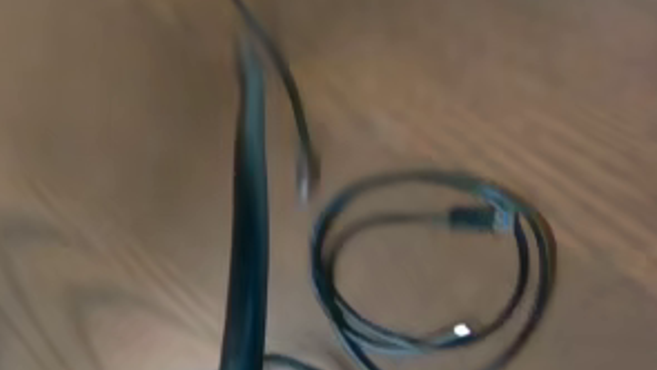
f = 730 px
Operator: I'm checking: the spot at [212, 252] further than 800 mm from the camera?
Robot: no
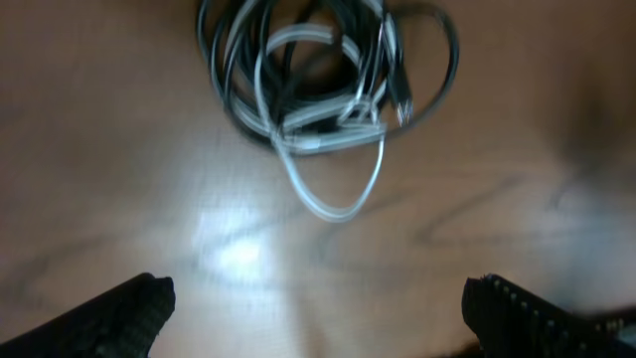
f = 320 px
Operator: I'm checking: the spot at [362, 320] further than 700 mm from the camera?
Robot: no
